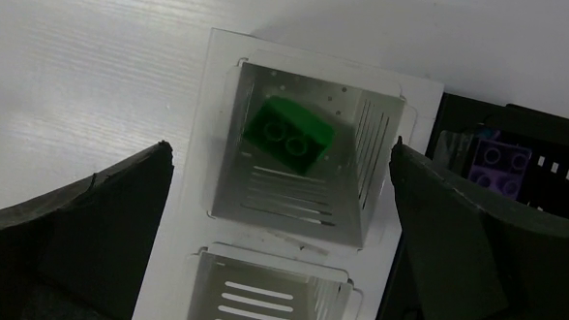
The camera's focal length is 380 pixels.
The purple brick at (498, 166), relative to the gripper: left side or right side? Right
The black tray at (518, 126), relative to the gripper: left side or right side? Right
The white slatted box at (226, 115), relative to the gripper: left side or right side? Left
